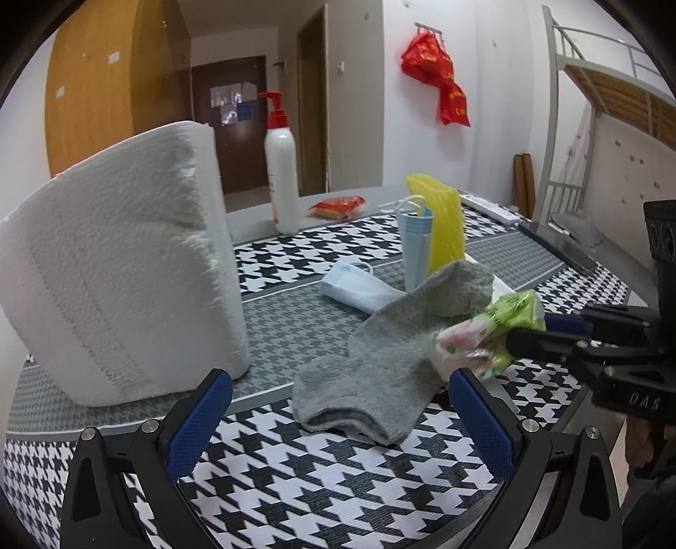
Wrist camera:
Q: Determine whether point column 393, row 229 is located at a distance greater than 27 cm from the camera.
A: Yep
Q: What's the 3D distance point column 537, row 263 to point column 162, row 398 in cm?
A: 45.1
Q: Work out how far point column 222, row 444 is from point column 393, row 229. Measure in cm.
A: 33.2
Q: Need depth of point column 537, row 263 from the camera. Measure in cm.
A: 29.0
